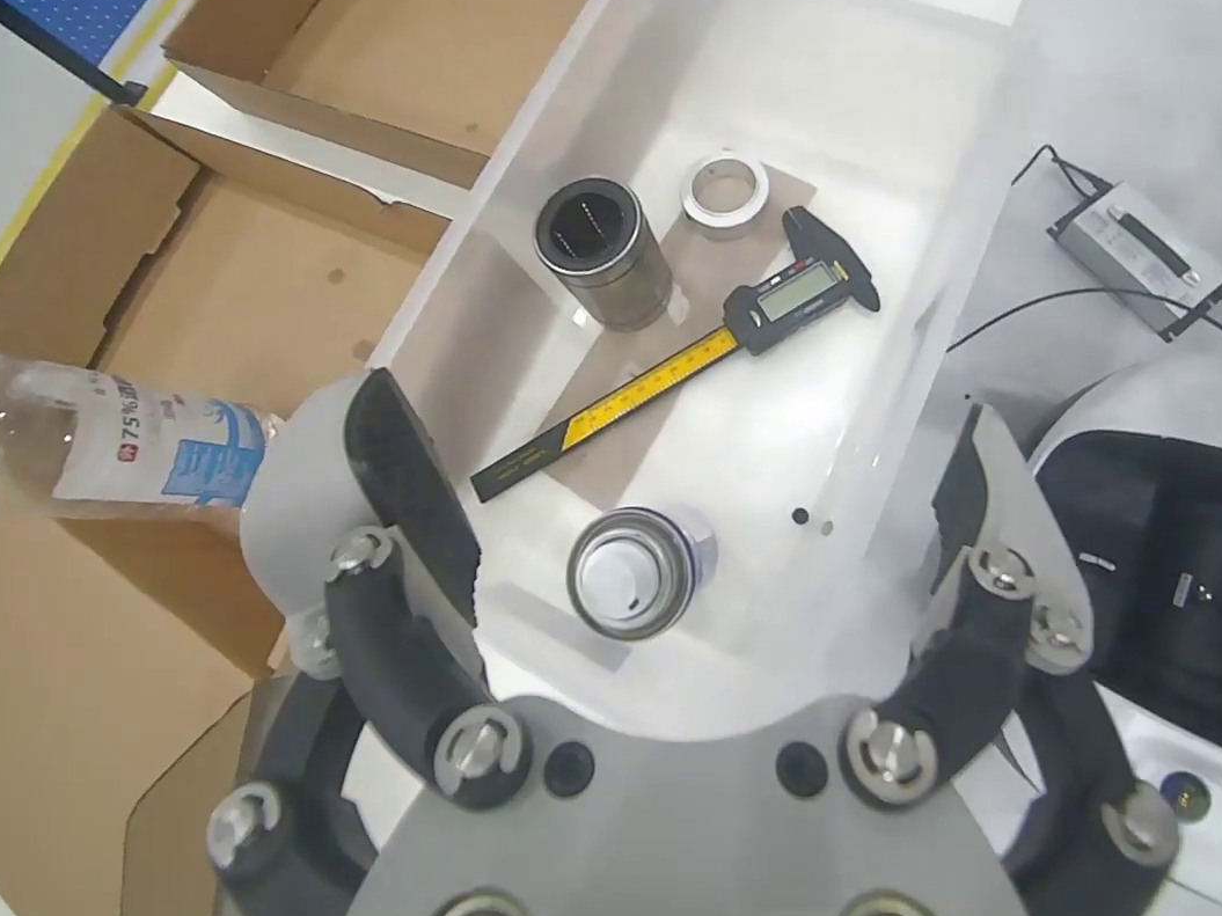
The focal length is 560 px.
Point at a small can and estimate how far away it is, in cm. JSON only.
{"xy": [636, 568], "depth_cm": 19.0}
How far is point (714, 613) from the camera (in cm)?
26.4
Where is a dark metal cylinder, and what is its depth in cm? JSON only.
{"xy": [595, 240], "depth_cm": 25.7}
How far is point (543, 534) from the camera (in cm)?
28.5
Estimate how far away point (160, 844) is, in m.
0.189
